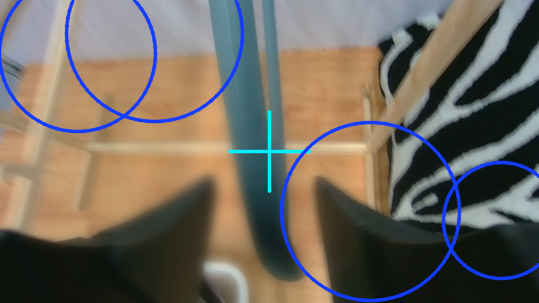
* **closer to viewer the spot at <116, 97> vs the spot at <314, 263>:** the spot at <314, 263>
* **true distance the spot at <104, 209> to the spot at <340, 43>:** 0.62 meters
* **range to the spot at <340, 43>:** 0.58 meters
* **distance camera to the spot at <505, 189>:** 0.29 meters
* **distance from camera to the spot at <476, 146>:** 0.32 meters
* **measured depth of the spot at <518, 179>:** 0.28 meters
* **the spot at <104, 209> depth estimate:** 0.59 meters
